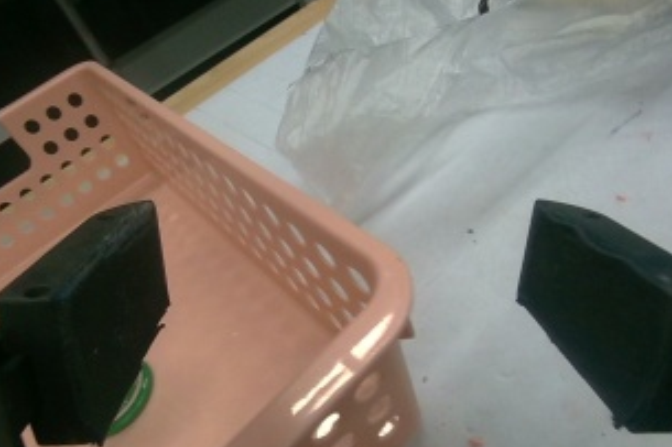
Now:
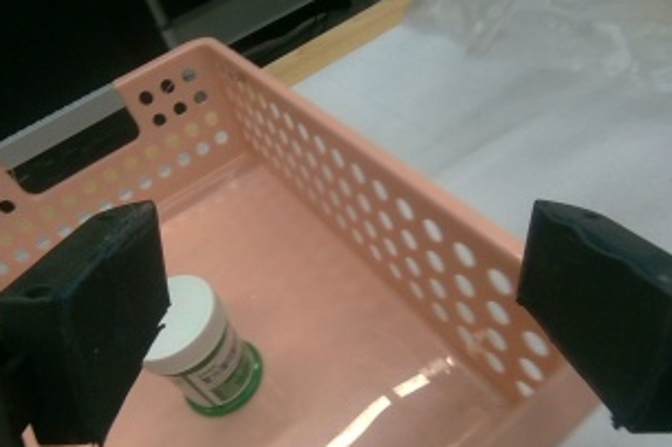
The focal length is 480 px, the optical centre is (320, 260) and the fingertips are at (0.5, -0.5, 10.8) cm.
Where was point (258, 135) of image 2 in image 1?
[156, 157]
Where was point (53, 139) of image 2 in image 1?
out of view
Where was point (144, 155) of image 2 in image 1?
[40, 185]
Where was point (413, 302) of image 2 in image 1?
[314, 314]
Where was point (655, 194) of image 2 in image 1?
[529, 164]
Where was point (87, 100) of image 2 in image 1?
out of view
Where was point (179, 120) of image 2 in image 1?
[72, 146]
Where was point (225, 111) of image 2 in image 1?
[121, 133]
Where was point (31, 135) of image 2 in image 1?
out of view
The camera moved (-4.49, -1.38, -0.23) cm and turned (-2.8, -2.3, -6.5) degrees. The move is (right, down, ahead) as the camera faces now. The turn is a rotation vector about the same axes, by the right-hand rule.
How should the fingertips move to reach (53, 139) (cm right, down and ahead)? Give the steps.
Match in image 1: out of view, so can't triangulate
Depth: about 27.8 cm
Right of the camera: about -15.6 cm
Down from the camera: about -7.1 cm
Offset = (right, down, depth) - fingertips = (-15.6, -7.1, 27.8) - (0.5, -0.5, 10.8) = (-16.1, -6.6, 17.0) cm
Between the fingers? no
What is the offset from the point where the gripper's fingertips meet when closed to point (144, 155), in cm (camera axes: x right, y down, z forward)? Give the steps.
Match in image 1: (40, 185)
Lens distortion: small
Without the rotation = (40, 185) rotated by (2.8, 2.3, 6.5) degrees = (74, 133)
Shift in x = 74 - 144 = -70 px
Pixels from centre = 74 - 320 = -246 px
Depth = (focal length * move right - pixels from centre * move ahead) / shift = (480 * (-4.49) - (-246) * (-0.23)) / (-70) = (-2155.2 - 56.58) / (-70) = -2211.78 / (-70) = 31.6 cm
Right of the camera = (x - centre x) * depth / focal length = (144 - 320) * 31.6 / 480 = -11.6 cm
Down from the camera = (y - centre y) * depth / focal length = (155 - 260) * 31.6 / 480 = -6.9 cm
Offset = (right, down, depth) - fingertips = (-11.6, -6.9, 31.6) - (0.5, -0.5, 10.8) = (-12.1, -6.4, 20.8) cm
Between the fingers? no
